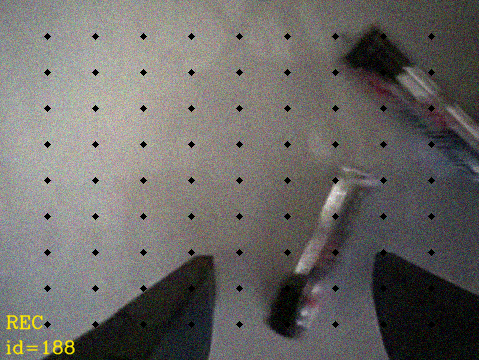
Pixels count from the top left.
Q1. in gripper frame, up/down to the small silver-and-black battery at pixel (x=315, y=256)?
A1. Target offset 0.007 m up.

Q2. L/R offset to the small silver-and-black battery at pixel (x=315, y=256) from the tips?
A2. 0.005 m to the right, roughly.

